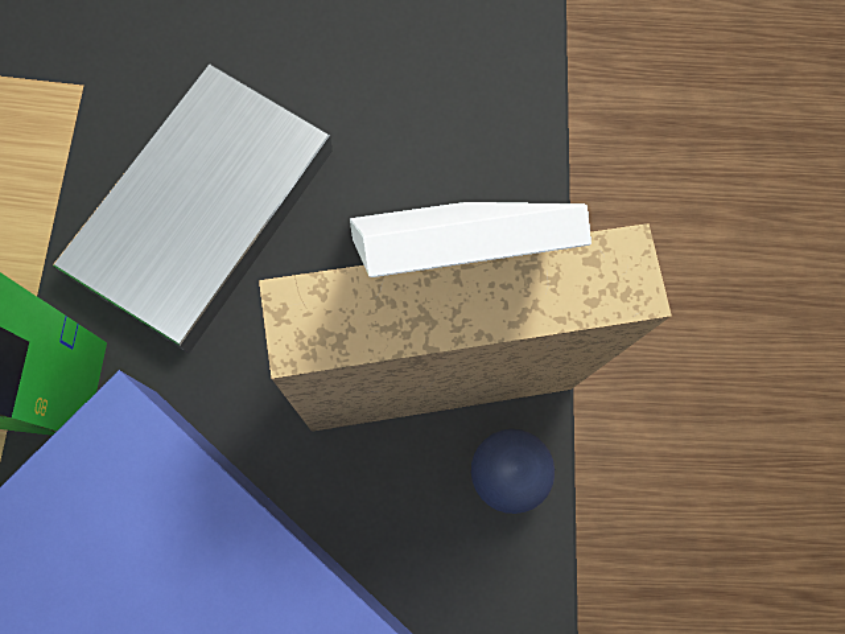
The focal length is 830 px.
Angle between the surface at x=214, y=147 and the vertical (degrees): 90
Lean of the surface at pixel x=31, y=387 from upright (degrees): 0
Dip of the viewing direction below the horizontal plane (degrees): 76
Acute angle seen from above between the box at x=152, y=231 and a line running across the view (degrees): 58
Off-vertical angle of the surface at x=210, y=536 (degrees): 90
